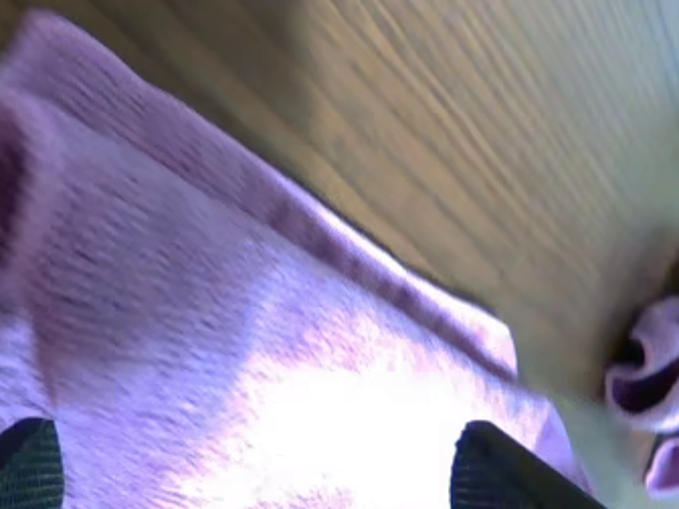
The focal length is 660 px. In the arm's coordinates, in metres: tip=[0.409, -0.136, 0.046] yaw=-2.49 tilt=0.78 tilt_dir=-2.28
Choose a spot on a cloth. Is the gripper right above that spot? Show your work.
Cloth: pixel (93, 277)
Spot straight below the gripper: (73, 335)
Gap right in the picture ~ 0.005 m
Gap up in the picture ~ 0.011 m
Picture right, in the arm's axes = (cos(yaw), sin(yaw)) = (cos(-2.49), sin(-2.49)) = (-0.795, -0.606)
Picture up, in the arm's axes = (-sin(yaw), cos(yaw)) = (0.606, -0.795)
Move = gap right * picture right + gap up * picture up = 0.005 * (-0.795, -0.606) + 0.011 * (0.606, -0.795) = (0.003, -0.012) m
Target = tip + move = (0.409, -0.136) + (0.003, -0.012) = (0.412, -0.148) m
Length of the move = sqrt(0.003**2 + (-0.012)**2) = 0.012 m
Lined up (within 0.02 m)? 0.012 < 0.02, so yes
